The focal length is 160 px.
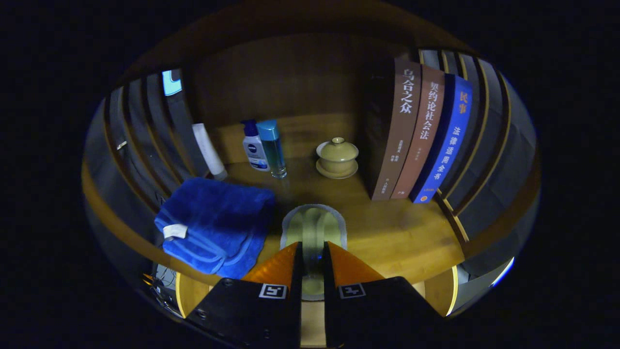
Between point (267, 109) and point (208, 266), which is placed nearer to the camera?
point (208, 266)

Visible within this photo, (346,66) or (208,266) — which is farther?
(346,66)

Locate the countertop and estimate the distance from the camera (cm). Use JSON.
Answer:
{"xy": [397, 232], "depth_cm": 20.8}

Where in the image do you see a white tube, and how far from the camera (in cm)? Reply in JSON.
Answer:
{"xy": [209, 150], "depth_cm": 28.0}

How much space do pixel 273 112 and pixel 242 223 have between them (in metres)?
0.254

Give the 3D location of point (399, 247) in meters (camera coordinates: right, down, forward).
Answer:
(0.126, 0.111, 0.188)

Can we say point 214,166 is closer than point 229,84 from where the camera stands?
No

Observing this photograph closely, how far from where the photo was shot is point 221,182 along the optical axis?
0.237 metres

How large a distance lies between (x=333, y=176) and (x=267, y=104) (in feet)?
0.724

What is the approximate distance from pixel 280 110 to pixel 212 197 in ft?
0.762

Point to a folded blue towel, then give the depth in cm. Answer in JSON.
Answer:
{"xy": [215, 225], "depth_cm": 17.1}

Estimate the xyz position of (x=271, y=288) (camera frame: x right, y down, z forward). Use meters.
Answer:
(-0.021, 0.063, 0.061)

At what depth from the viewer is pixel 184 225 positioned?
0.542ft

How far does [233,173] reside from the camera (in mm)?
362

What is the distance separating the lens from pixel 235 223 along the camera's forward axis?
18.4 cm

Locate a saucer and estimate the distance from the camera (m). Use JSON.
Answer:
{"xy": [338, 175], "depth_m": 0.306}

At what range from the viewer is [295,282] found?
2.90 inches

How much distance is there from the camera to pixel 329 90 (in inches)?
10.36

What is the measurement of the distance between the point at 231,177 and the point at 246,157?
7.4 centimetres

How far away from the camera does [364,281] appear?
0.071 metres

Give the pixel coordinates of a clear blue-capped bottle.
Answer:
(272, 148)

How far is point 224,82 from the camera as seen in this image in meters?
0.229
